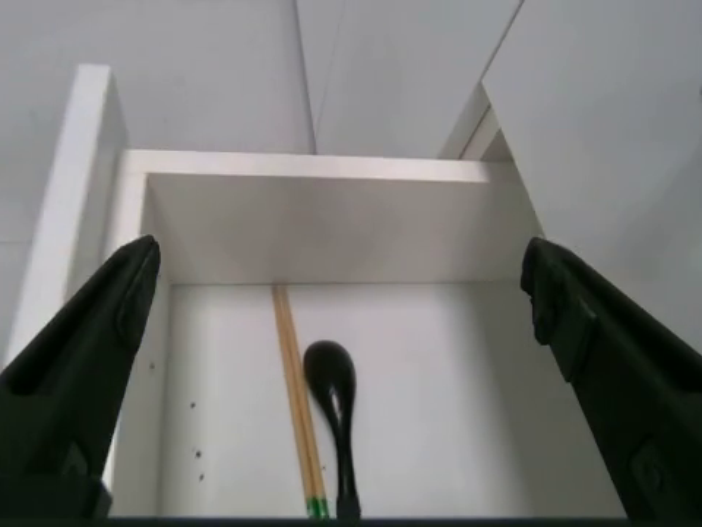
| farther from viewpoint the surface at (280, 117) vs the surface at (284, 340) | surface at (280, 117) |
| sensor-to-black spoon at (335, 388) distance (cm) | 35.2 |
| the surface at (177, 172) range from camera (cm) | 27.9 |
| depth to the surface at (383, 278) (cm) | 41.1 |
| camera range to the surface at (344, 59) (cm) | 69.2 |
